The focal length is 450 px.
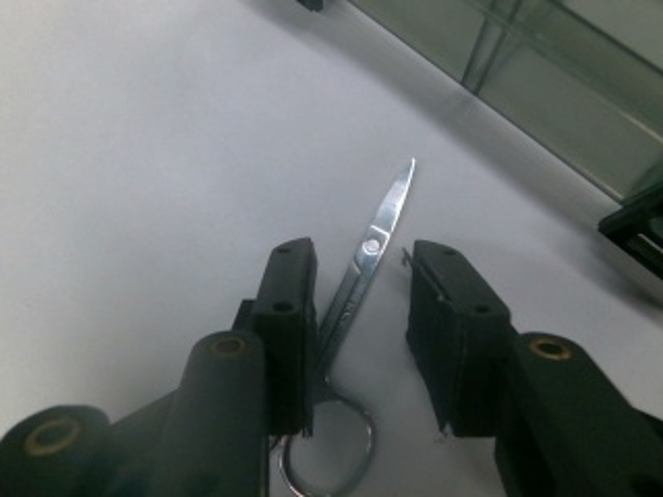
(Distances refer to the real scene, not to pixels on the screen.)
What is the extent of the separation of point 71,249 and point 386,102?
95 millimetres

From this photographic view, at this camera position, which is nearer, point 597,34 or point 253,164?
point 597,34

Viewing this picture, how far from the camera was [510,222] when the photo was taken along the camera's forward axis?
11.3cm

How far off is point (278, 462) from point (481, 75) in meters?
0.105

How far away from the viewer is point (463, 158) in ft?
0.384

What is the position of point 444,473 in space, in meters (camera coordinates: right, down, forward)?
(0.026, 0.053, 0.105)

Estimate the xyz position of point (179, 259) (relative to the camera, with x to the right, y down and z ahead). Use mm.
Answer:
(-41, 3, 119)

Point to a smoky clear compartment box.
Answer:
[612,94]

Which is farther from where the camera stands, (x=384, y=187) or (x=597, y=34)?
(x=384, y=187)

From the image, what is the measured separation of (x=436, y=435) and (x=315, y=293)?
0.146ft

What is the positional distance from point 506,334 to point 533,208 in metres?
0.055

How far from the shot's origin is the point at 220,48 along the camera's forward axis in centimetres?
12.9

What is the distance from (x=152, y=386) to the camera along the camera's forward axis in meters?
0.115

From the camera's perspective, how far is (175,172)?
124 millimetres

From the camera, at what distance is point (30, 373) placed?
0.118m

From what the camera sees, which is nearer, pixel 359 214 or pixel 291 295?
pixel 291 295

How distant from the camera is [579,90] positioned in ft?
0.282

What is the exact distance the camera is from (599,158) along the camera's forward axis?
0.100 meters
